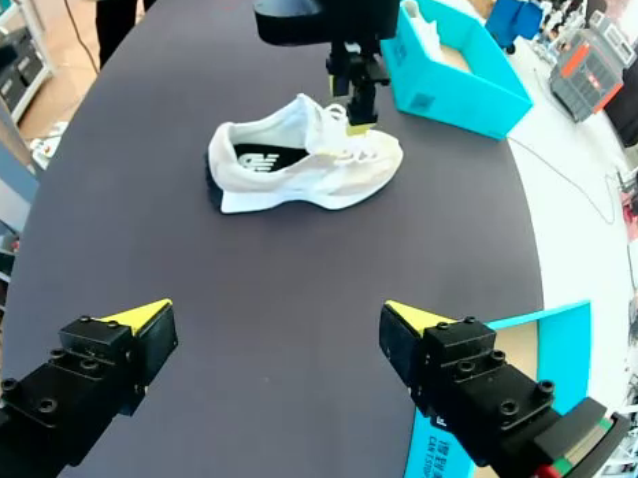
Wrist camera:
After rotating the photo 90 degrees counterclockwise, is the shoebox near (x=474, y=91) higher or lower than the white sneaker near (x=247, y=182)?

Higher.

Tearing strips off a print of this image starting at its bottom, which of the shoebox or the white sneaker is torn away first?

The white sneaker.

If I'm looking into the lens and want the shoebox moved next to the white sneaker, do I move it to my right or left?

Right.

